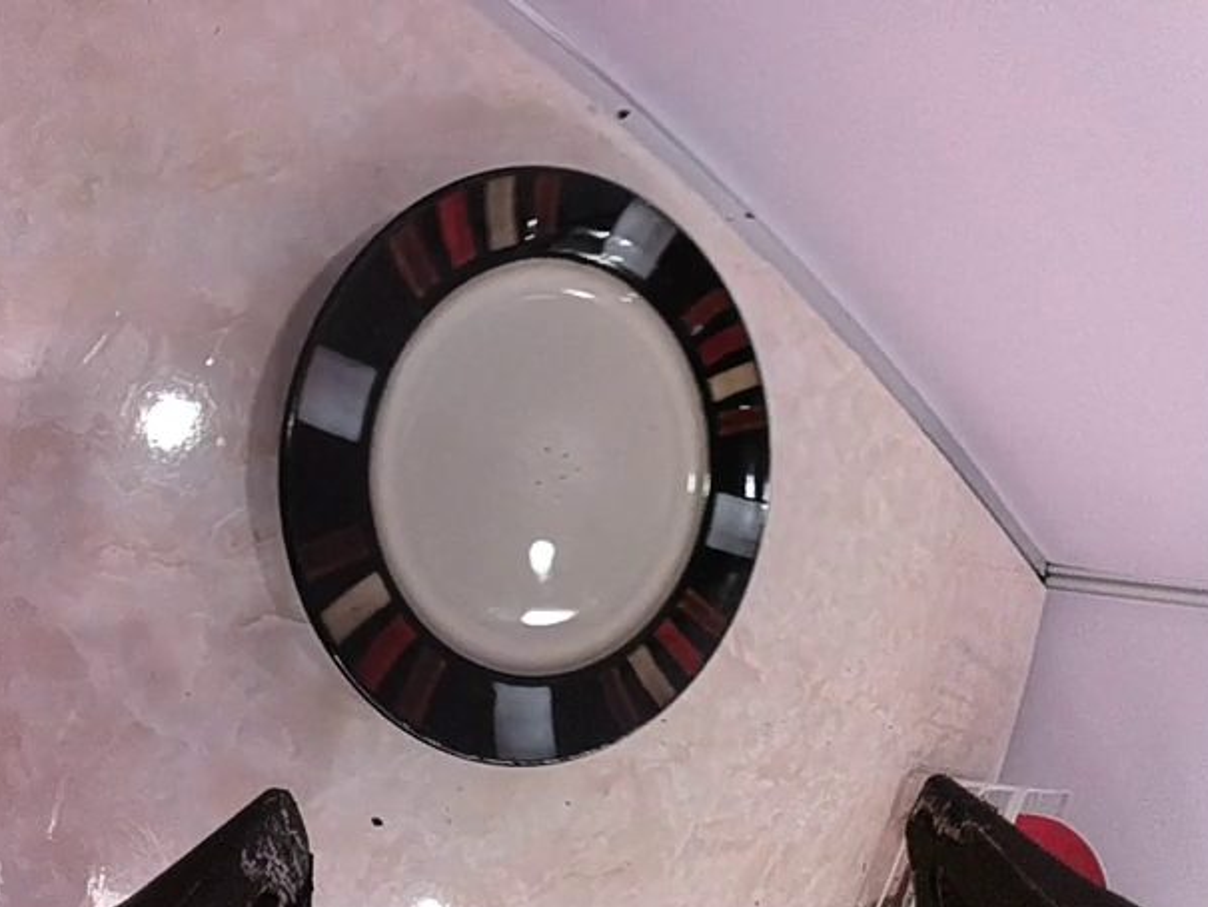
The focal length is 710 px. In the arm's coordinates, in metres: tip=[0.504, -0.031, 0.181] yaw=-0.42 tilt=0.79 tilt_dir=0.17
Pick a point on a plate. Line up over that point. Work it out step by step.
Plate: at (526, 440)
Going straight down, the gripper lands at: (317, 642)
Gap right in the picture ≈ 0.092 m
Gap up in the picture ≈ 0.059 m
Picture right, in the arm's axes = (cos(yaw), sin(yaw)) = (cos(-0.42), sin(-0.42)) = (0.913, -0.408)
Picture up, in the arm's axes = (-sin(yaw), cos(yaw)) = (0.408, 0.913)
Move = gap right × picture right + gap up × picture up = 0.092 × (0.913, -0.408) + 0.059 × (0.408, 0.913) = (0.108, 0.016) m
New position = tip + move = (0.504, -0.031) + (0.108, 0.016) = (0.612, -0.015) m
Distance to move = √(0.108² + 0.016²) = 0.109 m
Already lined up (within 0.02 m)? 0.109 ≥ 0.02, so no
